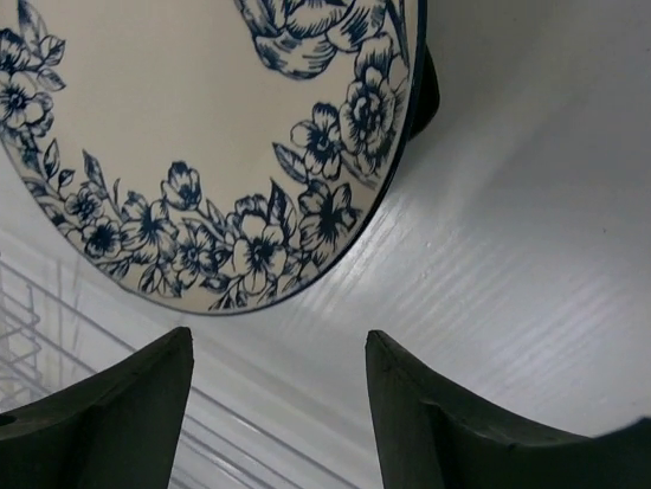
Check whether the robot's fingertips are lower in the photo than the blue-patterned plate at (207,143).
yes
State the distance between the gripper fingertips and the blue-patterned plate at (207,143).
approx. 3.7in
